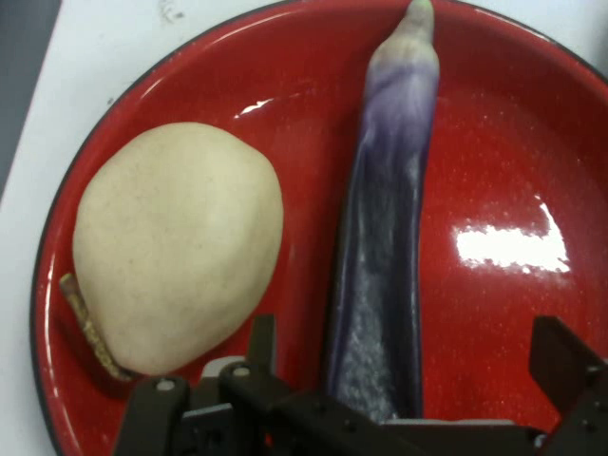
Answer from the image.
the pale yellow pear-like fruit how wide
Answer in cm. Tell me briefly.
8.5 centimetres

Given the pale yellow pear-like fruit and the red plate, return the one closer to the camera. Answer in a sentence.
The nearer one is the pale yellow pear-like fruit.

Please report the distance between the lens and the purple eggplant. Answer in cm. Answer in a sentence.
It's 21.1 centimetres away.

